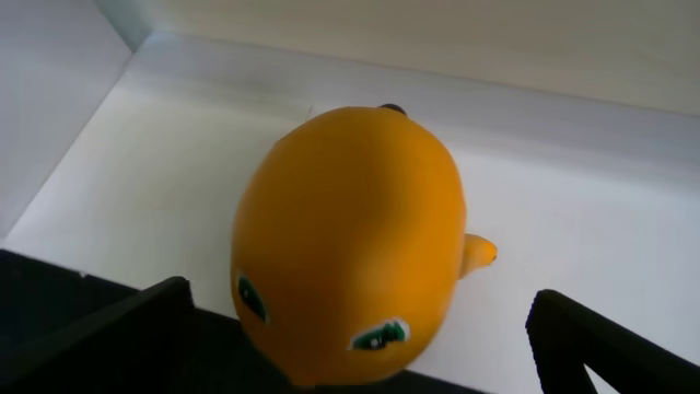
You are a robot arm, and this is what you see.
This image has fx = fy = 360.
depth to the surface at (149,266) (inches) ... 8.3
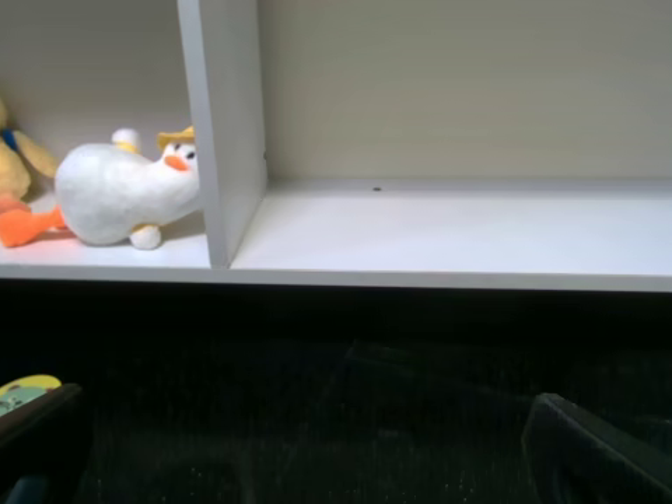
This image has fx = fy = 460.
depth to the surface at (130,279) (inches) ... 12.7
